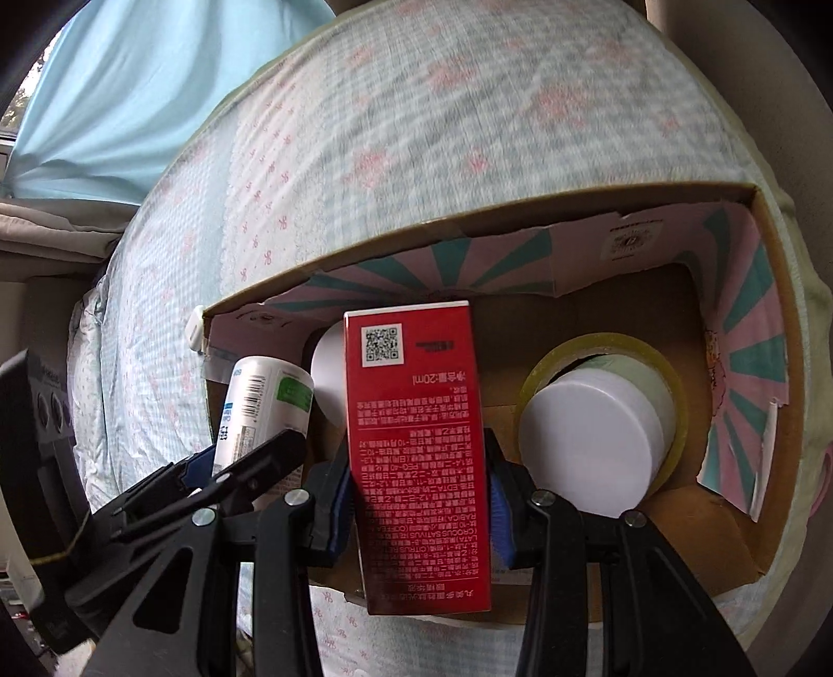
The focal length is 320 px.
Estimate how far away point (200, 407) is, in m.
0.361
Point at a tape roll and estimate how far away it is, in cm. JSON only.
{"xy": [559, 358], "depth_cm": 14.6}
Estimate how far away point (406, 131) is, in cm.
22.7
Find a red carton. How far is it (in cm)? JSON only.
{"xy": [415, 428], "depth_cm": 9.1}
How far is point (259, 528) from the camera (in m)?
0.063
